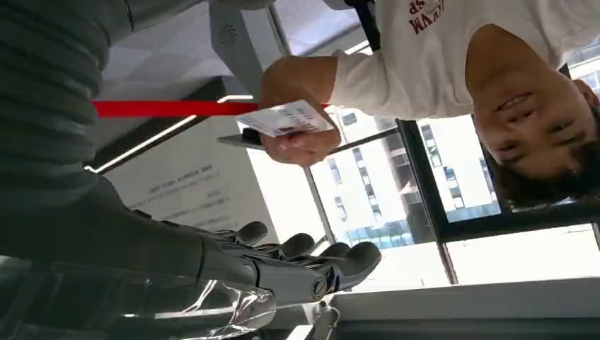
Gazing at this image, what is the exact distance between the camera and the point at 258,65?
3.933ft

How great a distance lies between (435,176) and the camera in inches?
137.72

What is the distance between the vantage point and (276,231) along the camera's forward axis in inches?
128.02

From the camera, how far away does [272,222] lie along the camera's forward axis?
3.239m

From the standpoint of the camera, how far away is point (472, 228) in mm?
3384

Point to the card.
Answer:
[286, 117]

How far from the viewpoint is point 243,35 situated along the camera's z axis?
1.194 m
